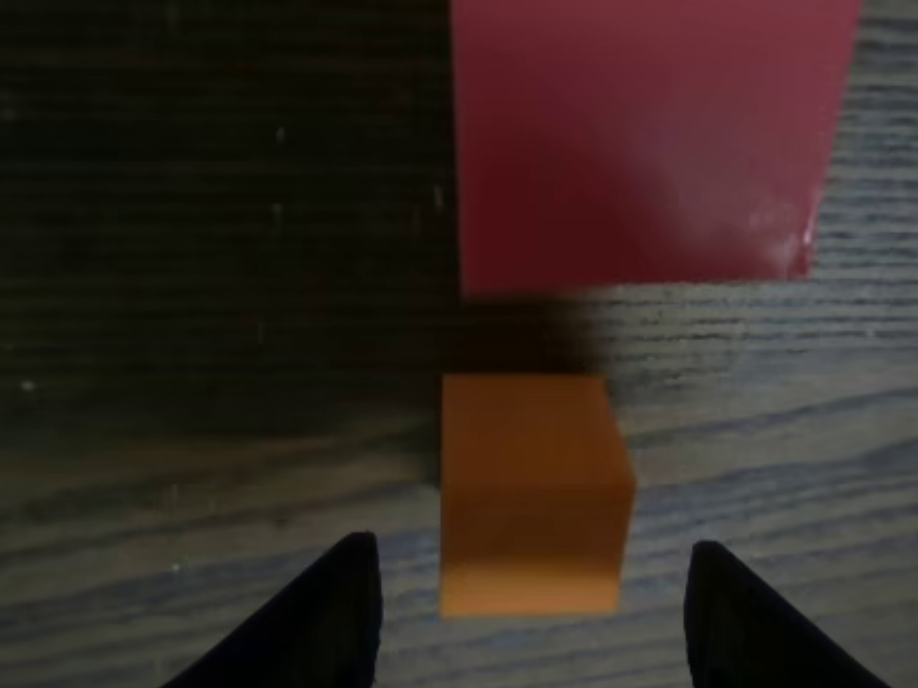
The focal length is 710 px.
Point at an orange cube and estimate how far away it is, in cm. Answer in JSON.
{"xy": [529, 496], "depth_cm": 8.9}
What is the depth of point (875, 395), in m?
0.123
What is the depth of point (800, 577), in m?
0.142
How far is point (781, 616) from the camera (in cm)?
7.3
